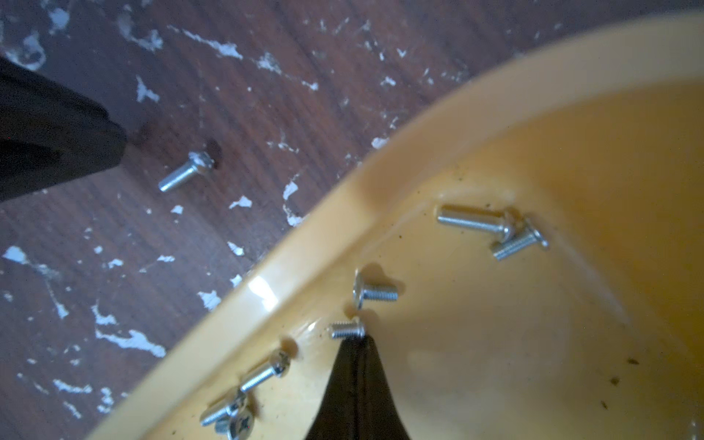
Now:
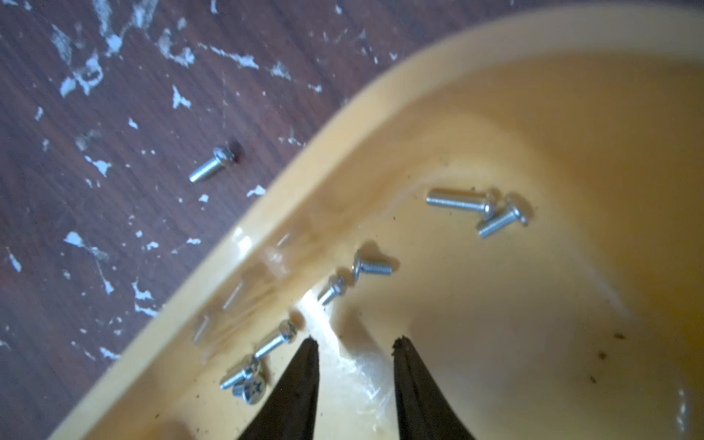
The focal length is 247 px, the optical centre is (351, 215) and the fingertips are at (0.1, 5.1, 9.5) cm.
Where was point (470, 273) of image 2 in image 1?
[482, 297]
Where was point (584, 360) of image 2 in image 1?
[595, 385]
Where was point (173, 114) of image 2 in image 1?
[137, 109]
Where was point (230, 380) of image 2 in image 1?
[213, 415]
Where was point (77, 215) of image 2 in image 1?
[19, 227]
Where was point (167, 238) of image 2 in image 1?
[133, 255]
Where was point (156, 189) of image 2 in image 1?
[118, 198]
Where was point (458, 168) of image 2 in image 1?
[473, 182]
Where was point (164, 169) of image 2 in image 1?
[128, 175]
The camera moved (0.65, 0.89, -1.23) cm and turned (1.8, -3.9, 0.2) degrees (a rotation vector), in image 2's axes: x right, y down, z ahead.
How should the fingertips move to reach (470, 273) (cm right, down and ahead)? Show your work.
Same point in image 1: (482, 297)
Lens distortion: small
Corrected for the turn = (482, 297) rotated by (-1.8, 3.9, -0.2) degrees = (506, 309)
Shift in x = 506 - 470 = 36 px
Pixels from centre = 506 - 351 = 155 px
Depth = (focal length * move right - pixels from centre * move ahead) / shift = (247 * 0.65 - 155 * (-1.23)) / 36 = (160.55 - (-190.65)) / 36 = 351.2 / 36 = 9.8 cm
Right of the camera ≈ 4.7 cm
Down from the camera ≈ 2.1 cm
Offset = (right, down, depth) - fingertips = (4.7, 2.1, 9.8) - (0.1, 5.1, 9.5) = (4.6, -3.0, 0.3) cm
Between the fingers? no
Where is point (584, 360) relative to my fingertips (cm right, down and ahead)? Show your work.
Same point in image 1: (595, 385)
Lens distortion: small
Corrected for the turn = (595, 385) rotated by (-1.8, 3.9, -0.2) degrees = (638, 409)
Shift in x = 638 - 584 = 54 px
Pixels from centre = 638 - 351 = 287 px
Depth = (focal length * move right - pixels from centre * move ahead) / shift = (247 * 0.65 - 287 * (-1.23)) / 54 = (160.55 - (-353.01)) / 54 = 513.56 / 54 = 9.5 cm
Right of the camera ≈ 9.0 cm
Down from the camera ≈ 5.2 cm
Offset = (right, down, depth) - fingertips = (9.0, 5.2, 9.5) - (0.1, 5.1, 9.5) = (8.9, 0.1, 0.0) cm
Between the fingers? no
